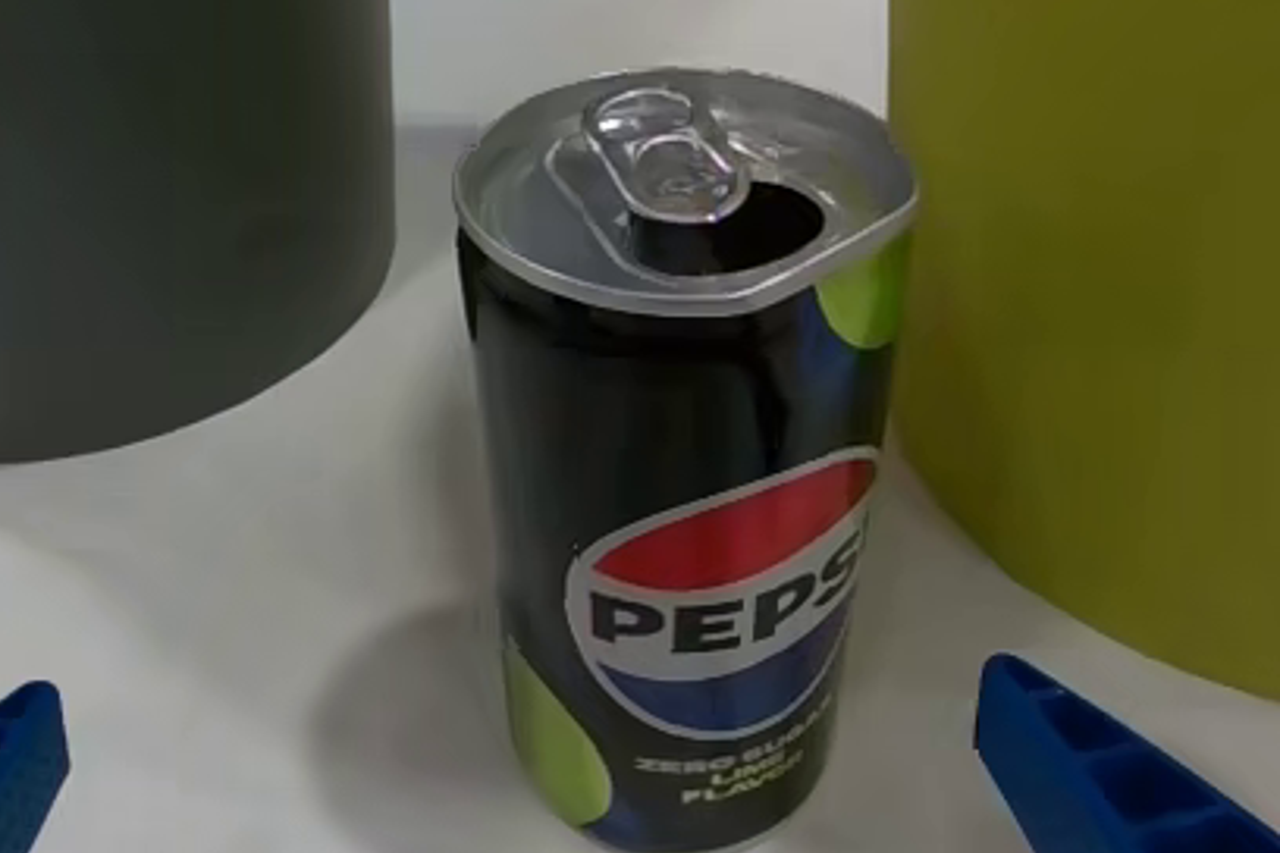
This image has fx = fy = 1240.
the can actual length - 11.2 centimeters
width of the can in scene - 4.7 centimeters
the can range from camera - 13.5 centimeters
